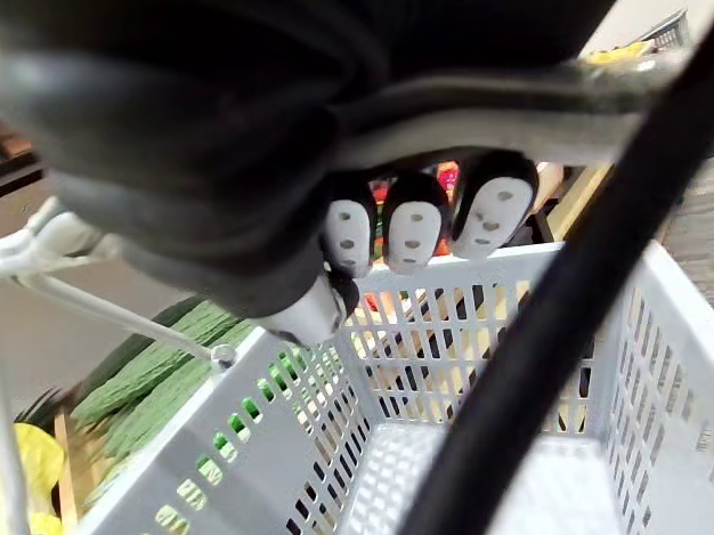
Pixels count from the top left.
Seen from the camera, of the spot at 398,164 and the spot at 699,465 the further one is the spot at 699,465.
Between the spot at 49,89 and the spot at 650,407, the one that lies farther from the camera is the spot at 650,407.
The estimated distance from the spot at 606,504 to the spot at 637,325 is 6.4 inches.
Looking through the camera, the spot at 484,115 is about 2.7 inches away.
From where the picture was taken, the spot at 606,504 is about 10.5 inches away.
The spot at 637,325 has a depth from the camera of 8.6 inches.
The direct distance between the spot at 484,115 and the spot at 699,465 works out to 7.8 inches.
